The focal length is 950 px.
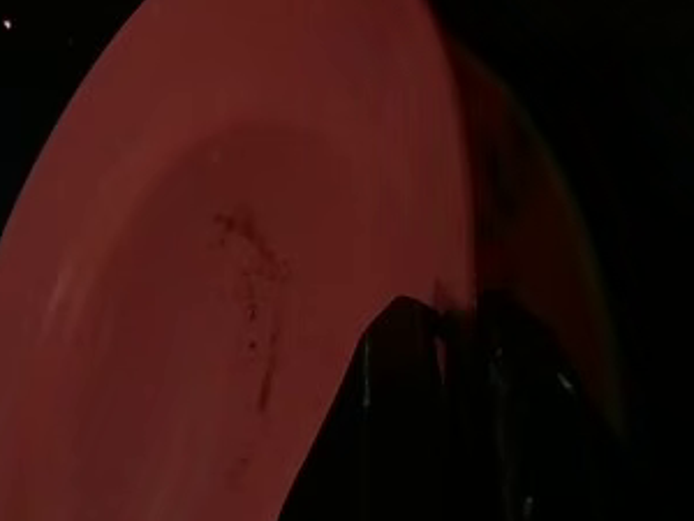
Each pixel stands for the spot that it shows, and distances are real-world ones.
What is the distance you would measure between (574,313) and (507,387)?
31 millimetres

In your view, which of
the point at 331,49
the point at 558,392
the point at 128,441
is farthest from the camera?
the point at 128,441

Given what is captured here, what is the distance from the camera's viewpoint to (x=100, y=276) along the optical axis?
226 millimetres

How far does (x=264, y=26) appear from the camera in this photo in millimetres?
178

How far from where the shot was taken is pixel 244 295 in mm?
181

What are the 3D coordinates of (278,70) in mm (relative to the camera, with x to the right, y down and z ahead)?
(-13, -36, 176)

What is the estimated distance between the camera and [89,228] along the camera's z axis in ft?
0.758

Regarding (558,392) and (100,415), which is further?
(100,415)

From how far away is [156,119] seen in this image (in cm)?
21.1

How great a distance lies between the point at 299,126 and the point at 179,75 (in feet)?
0.147

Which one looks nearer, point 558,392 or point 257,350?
point 558,392

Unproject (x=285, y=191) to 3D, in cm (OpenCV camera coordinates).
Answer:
(-1.1, -1.3, 17.4)

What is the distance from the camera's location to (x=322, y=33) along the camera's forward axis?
0.529 ft

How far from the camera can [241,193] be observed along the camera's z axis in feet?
0.614

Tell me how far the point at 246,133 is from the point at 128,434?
0.069 metres

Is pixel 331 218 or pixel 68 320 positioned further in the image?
pixel 68 320

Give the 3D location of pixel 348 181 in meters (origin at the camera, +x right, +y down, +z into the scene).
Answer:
(0.000, -0.013, 0.155)

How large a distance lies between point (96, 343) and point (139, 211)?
1.28 inches

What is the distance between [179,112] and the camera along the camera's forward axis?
0.674 ft

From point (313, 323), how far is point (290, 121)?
0.040 m

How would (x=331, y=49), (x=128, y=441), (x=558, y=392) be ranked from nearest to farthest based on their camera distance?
(x=558, y=392)
(x=331, y=49)
(x=128, y=441)

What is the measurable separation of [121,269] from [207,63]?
0.055 meters

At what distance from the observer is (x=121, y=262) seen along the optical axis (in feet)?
0.725
